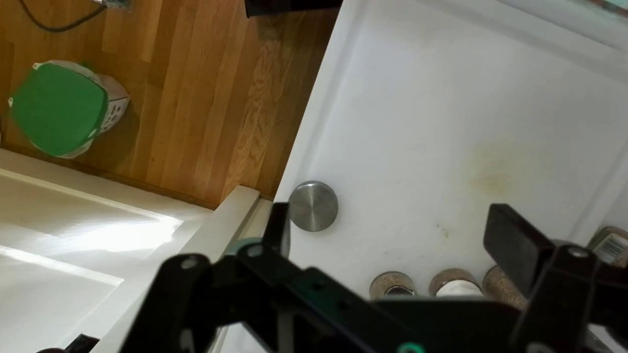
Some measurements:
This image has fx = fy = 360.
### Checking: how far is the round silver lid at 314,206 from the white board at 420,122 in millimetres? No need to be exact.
116 millimetres

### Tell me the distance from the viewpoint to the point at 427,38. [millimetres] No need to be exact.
295 millimetres

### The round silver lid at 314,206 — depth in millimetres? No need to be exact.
319 millimetres

